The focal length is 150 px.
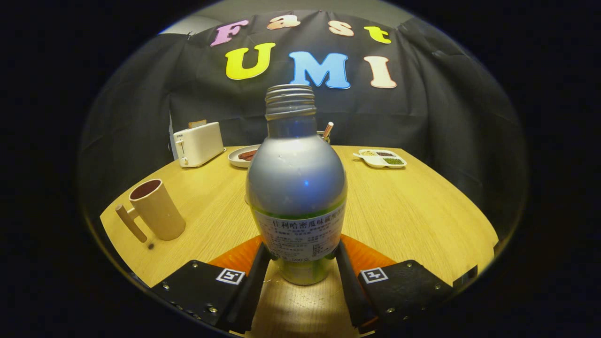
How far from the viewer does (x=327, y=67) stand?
56.9 centimetres

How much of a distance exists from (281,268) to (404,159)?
0.528 meters

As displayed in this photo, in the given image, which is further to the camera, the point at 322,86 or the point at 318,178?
the point at 322,86

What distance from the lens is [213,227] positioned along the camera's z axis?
0.230 meters

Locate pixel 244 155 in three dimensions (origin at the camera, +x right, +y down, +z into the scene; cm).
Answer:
(-21.9, -8.3, 52.9)

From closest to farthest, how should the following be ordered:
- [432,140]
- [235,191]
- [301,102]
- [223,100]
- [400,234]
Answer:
[301,102] → [400,234] → [235,191] → [432,140] → [223,100]

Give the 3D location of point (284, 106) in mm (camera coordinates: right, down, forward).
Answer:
(-11, -42, 74)

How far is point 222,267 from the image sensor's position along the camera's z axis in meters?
0.069

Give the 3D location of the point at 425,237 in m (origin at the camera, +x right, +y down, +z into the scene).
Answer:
(0.195, 0.114, 0.169)

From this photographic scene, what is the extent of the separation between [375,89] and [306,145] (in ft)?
2.525

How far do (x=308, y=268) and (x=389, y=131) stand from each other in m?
0.783

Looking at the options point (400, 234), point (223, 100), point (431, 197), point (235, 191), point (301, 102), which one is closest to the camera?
point (301, 102)

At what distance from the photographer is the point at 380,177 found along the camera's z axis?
0.359 m

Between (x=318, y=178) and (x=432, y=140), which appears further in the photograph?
(x=432, y=140)

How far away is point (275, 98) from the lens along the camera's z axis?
7.3 cm

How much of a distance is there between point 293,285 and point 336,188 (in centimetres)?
15.7

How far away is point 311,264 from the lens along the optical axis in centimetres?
10.1

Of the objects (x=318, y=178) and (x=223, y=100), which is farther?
(x=223, y=100)

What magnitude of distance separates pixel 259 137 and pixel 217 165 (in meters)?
0.345

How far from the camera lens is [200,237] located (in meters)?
0.206

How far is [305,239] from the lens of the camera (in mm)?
85

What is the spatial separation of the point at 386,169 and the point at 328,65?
0.637 meters

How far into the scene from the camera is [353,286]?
6.2 centimetres
